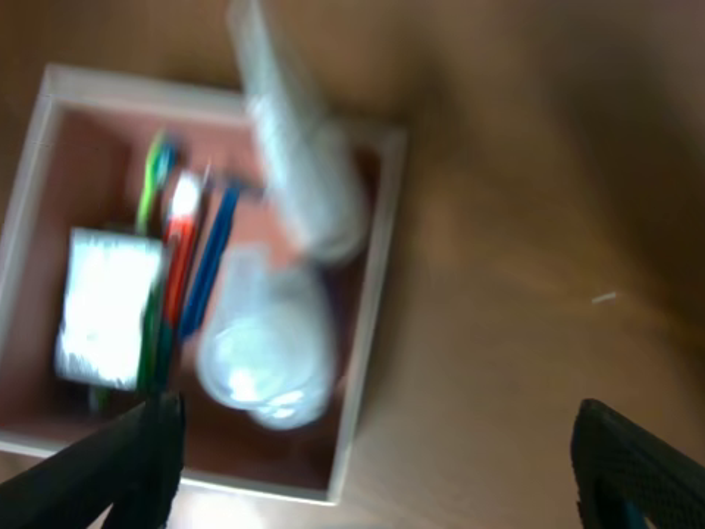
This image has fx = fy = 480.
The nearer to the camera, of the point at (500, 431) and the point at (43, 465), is the point at (43, 465).
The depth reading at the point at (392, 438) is 32.5cm.
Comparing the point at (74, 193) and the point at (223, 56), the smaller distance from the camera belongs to the point at (74, 193).
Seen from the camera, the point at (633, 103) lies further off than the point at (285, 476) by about 7.3cm.
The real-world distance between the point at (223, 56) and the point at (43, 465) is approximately 35.2cm.
